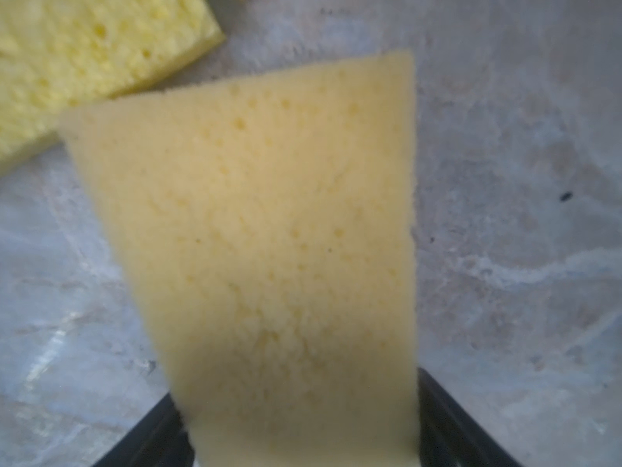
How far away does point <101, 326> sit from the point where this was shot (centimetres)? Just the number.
9
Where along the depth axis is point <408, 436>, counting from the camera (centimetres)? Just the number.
8
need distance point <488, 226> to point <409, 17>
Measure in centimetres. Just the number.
6
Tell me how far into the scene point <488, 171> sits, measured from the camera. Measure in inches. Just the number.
3
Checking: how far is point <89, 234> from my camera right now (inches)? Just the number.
3
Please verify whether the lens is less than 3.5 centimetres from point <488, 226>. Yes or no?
no
